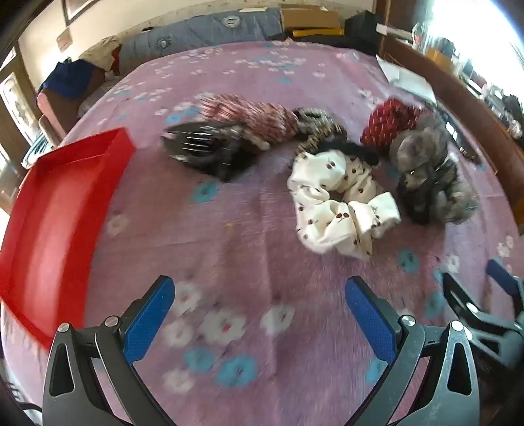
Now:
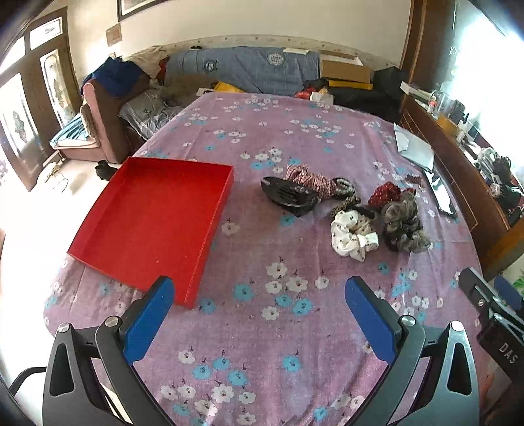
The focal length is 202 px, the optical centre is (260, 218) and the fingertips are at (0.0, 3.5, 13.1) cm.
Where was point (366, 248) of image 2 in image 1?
[375, 232]
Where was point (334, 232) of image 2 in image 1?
[299, 202]
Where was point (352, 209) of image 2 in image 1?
[332, 149]
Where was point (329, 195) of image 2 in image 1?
[284, 133]
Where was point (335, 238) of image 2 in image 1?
[302, 215]
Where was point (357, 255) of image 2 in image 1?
[354, 251]
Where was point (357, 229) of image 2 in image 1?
[349, 190]
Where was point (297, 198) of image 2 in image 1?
[216, 146]
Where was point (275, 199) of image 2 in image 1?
[179, 157]
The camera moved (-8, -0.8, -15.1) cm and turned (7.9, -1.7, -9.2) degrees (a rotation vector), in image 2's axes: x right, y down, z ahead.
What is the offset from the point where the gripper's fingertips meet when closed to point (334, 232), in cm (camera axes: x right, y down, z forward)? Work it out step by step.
In image 1: (299, 202)
Lens distortion: too large to triangulate
Depth by eye: about 28.7 cm
Right of the camera: about 11.0 cm
Down from the camera: about 2.1 cm
From the fingertips = (right, down, depth) - fingertips = (11.0, 2.1, 28.7) - (0.0, 3.5, 13.1) = (11.0, -1.4, 15.6) cm
Would the fingertips close on that exact spot? no
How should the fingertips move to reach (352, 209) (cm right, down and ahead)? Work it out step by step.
In image 1: (332, 149)
Lens distortion: too large to triangulate
Depth by eye: about 28.7 cm
Right of the camera: about 14.2 cm
Down from the camera: about -1.4 cm
From the fingertips = (right, down, depth) - fingertips = (14.2, -1.4, 28.7) - (0.0, 3.5, 13.1) = (14.2, -4.9, 15.6) cm
Would the fingertips close on that exact spot? no
